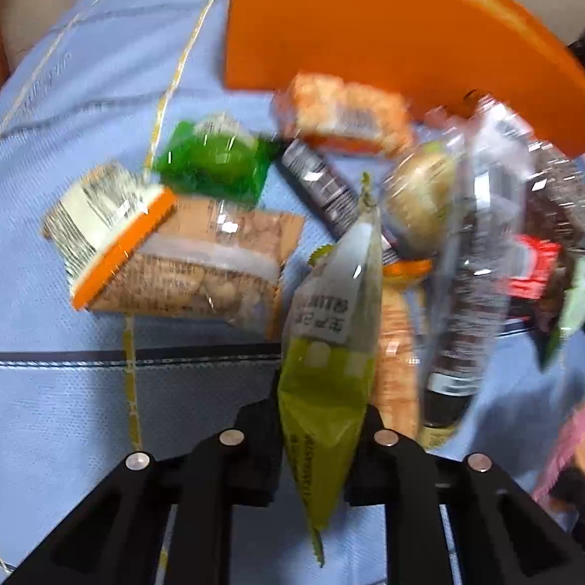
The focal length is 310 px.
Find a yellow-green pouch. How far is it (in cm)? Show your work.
Position in the image: (333, 345)
Endpoints: (283, 362), (374, 373)
Span in the image = sqrt((374 - 283)^2 + (373 - 362)^2) = 92 px
Actual span ≈ 2.7 cm
Distance = focal length * actual span / span in the image = 310 * 2.7 / 92 = 9.1 cm
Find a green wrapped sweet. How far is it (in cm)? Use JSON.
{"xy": [214, 164], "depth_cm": 12.1}
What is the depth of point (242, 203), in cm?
13.0
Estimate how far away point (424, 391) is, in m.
0.13
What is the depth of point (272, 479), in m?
0.07
